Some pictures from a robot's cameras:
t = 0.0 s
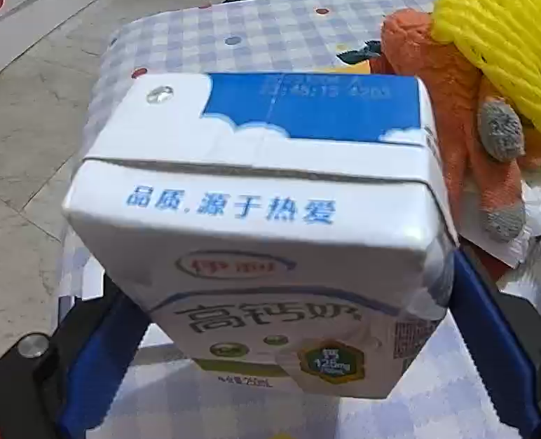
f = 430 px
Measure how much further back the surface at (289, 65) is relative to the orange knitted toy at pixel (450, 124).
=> 147 mm
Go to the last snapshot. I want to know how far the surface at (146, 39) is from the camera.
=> 382 mm
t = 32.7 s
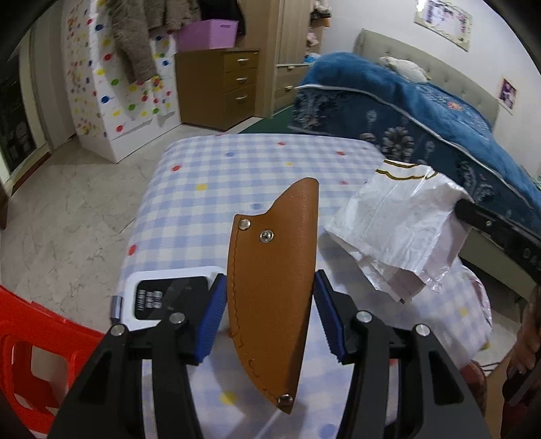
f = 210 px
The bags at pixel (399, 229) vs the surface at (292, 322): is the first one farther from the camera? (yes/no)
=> yes
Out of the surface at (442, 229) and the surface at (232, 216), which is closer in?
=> the surface at (442, 229)
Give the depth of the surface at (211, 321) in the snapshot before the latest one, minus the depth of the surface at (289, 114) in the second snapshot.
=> -1486 mm
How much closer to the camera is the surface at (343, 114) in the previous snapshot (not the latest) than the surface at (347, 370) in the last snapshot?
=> 60 mm
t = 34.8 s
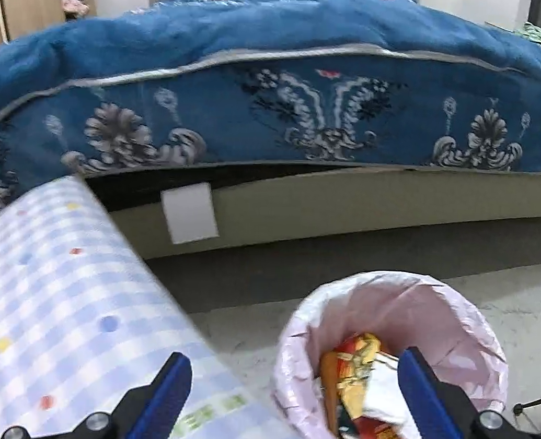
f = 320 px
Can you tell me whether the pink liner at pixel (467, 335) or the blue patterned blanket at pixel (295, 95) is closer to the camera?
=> the pink liner
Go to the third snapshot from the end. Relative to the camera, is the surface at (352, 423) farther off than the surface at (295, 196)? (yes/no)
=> yes
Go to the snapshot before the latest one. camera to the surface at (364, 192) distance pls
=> 195 mm
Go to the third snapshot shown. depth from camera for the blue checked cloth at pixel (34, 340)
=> 174 mm
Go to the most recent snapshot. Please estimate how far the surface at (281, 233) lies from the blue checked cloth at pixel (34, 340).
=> 490 mm
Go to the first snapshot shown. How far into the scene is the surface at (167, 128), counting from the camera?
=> 77 mm
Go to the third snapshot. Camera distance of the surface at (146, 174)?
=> 486 mm
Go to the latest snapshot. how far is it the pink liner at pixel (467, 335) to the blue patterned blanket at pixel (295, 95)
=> 388 mm
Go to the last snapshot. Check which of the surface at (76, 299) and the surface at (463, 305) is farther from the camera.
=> the surface at (463, 305)
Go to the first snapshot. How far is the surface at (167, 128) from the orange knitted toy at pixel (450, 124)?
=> 156 mm
